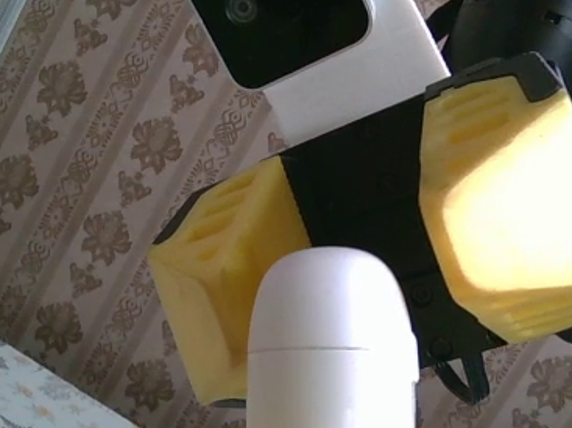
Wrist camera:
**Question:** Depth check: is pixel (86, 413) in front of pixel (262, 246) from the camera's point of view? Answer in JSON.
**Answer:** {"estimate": false}

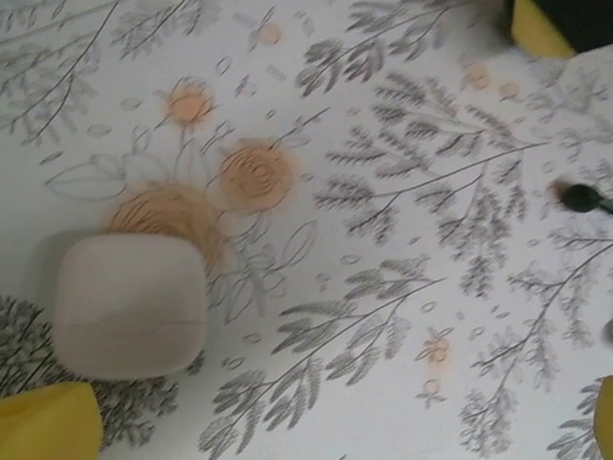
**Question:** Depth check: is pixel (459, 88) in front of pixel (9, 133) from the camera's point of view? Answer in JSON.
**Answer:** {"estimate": false}

